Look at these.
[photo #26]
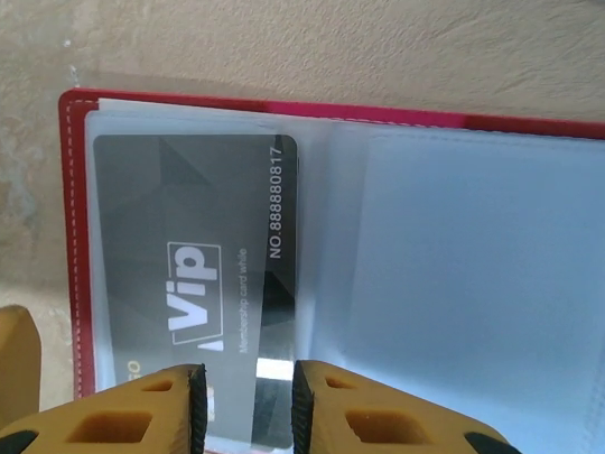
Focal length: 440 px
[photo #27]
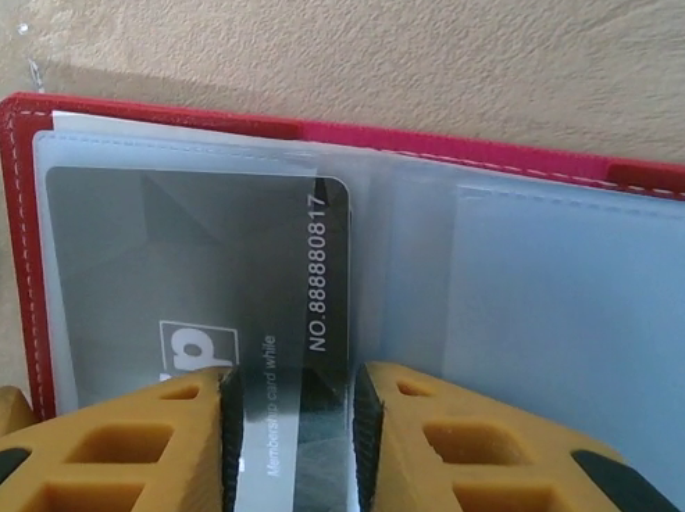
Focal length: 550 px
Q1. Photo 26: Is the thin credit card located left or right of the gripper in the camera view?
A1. Left

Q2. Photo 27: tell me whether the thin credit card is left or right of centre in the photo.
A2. Left

